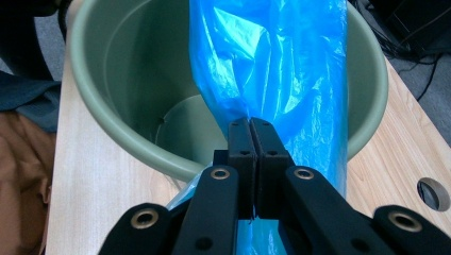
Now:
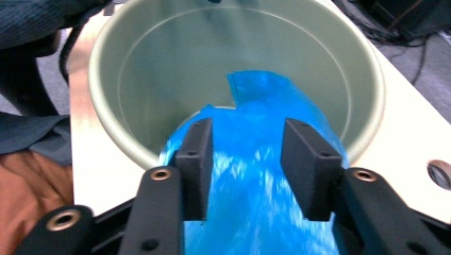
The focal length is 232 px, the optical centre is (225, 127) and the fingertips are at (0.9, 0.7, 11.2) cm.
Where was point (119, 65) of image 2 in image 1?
[106, 41]
